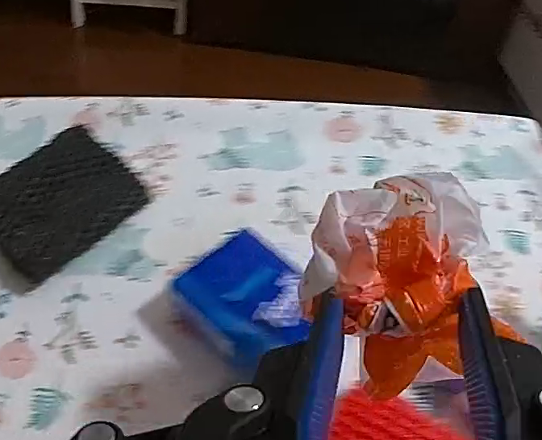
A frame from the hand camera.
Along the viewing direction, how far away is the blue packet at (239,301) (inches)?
8.6 inches.

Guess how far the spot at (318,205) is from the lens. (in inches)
11.9 inches.

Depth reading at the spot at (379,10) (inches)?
48.4 inches.

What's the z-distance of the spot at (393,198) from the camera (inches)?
5.3 inches.

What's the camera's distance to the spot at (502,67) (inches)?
51.6 inches.

